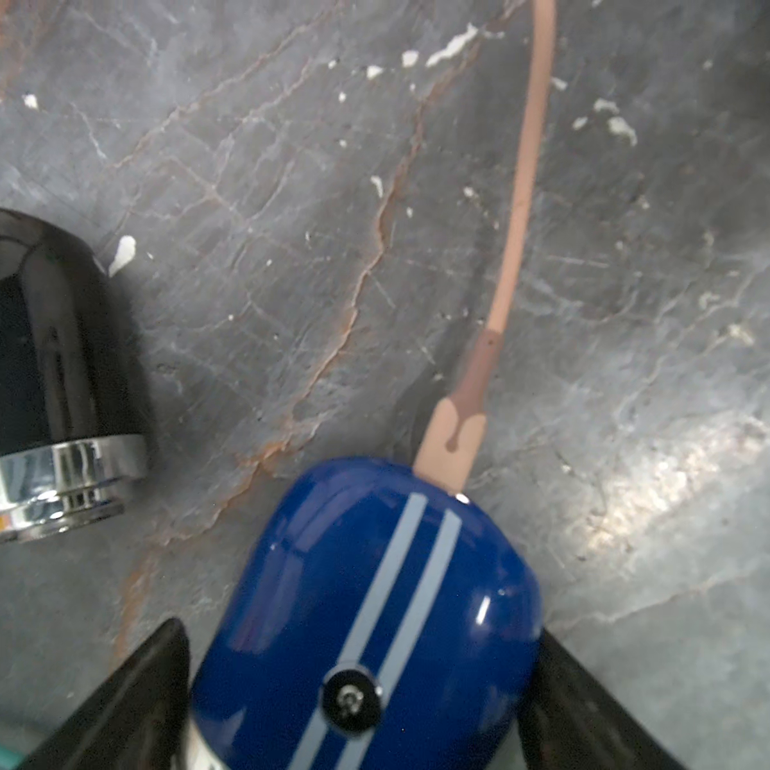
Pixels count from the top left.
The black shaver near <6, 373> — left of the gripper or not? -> Yep.
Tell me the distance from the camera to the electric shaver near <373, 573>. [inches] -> 2.9
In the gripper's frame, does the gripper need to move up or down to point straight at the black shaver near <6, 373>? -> up
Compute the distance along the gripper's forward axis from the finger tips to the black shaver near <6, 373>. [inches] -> 0.7
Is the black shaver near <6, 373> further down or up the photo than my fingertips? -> Up.
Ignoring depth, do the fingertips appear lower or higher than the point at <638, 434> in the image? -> Lower.
